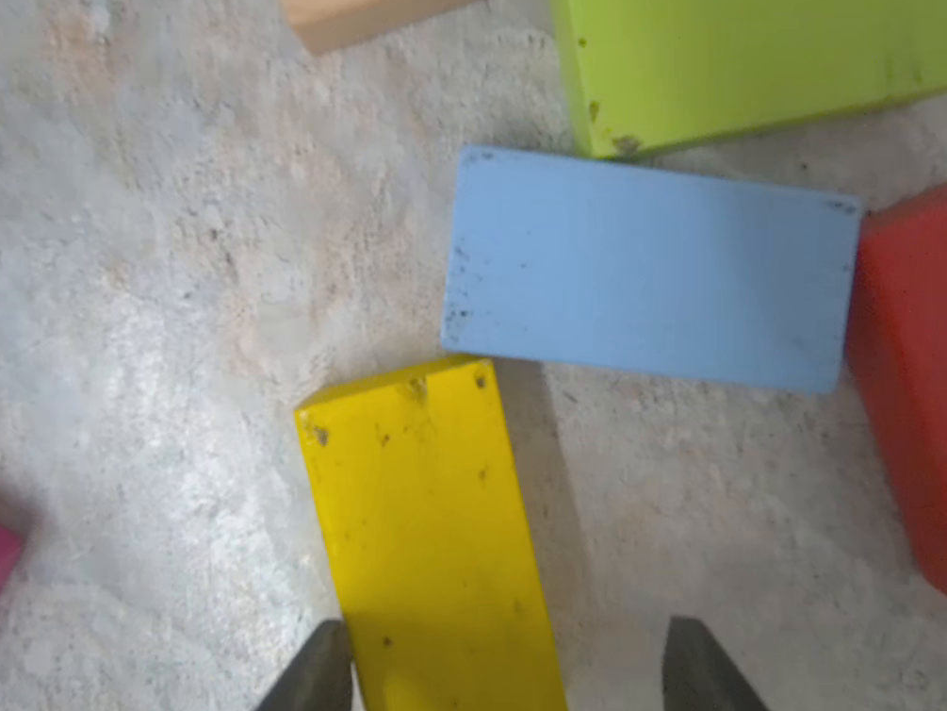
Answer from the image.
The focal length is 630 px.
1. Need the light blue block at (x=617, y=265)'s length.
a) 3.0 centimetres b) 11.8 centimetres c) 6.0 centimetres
c) 6.0 centimetres
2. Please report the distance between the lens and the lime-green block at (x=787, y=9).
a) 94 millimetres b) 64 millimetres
a) 94 millimetres
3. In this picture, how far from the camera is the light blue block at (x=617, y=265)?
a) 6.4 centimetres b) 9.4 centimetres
b) 9.4 centimetres
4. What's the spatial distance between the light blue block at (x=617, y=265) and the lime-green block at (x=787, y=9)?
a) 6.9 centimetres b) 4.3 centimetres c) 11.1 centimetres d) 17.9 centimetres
b) 4.3 centimetres
